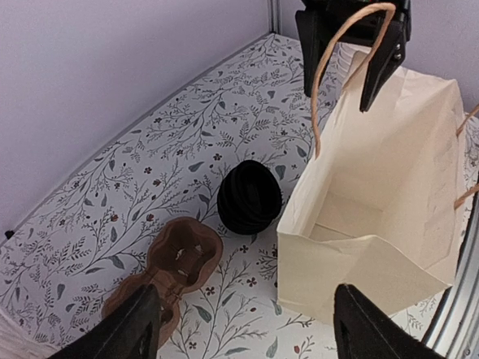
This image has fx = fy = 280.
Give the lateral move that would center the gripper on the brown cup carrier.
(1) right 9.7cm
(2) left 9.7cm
2
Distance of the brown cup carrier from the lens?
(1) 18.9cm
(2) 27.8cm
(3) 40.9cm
3
